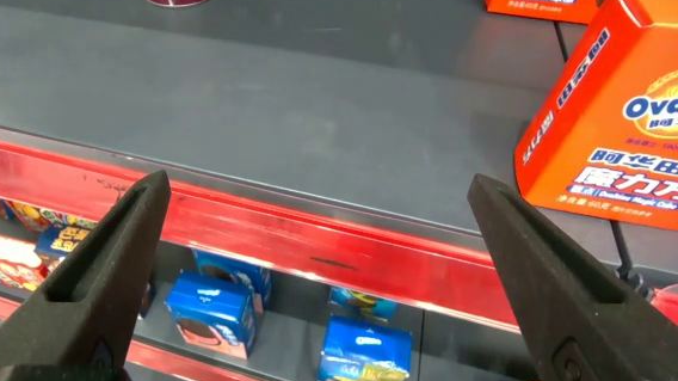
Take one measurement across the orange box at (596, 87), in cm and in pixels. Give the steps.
Real size ≈ 8.4 cm
Edge pixels: (596, 17), (596, 215)
Size in pixels = 215 − 17 = 198 px
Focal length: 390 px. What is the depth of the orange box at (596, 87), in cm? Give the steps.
Distance = focal length × real size / size in pixels = 390 × 8.4 / 198 = 16.5 cm
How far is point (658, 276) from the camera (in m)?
0.164
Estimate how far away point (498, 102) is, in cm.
23.3
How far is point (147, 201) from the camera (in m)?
0.102
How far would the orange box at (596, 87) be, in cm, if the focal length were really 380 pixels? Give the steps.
Distance = focal length × real size / size in pixels = 380 × 8.4 / 198 = 16.1 cm
